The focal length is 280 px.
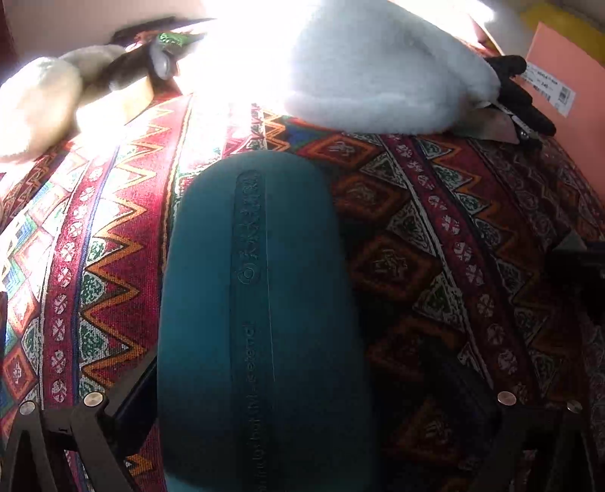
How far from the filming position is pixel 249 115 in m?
0.176

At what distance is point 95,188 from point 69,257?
0.052 meters

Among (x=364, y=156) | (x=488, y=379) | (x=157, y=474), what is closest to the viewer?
(x=157, y=474)

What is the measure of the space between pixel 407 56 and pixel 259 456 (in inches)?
6.51

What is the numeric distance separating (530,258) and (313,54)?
6.13 inches

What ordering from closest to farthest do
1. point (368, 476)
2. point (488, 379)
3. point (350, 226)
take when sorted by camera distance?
point (368, 476) < point (488, 379) < point (350, 226)

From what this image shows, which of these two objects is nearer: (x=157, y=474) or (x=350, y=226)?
(x=157, y=474)

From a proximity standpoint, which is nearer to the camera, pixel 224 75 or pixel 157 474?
pixel 157 474

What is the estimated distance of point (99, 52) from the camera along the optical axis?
0.574ft

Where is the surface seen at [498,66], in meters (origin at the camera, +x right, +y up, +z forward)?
(0.215, 0.206, 0.202)

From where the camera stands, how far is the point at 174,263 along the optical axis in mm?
77

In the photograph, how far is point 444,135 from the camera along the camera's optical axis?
173 millimetres

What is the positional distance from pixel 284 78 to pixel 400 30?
6.8 cm

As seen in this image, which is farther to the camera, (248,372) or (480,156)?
(480,156)

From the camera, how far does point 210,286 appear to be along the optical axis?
0.237ft

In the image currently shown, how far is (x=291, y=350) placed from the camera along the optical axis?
6.4 centimetres

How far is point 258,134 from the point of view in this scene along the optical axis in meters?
0.164

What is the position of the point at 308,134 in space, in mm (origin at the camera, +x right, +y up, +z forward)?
(3, 75, 164)

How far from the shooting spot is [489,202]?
141mm

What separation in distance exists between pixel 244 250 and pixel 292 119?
0.130 meters

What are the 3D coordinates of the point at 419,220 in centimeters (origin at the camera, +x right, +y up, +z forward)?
(5.7, 1.7, 13.1)

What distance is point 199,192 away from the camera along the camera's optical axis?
0.292 feet

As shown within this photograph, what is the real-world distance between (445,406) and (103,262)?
15.6cm
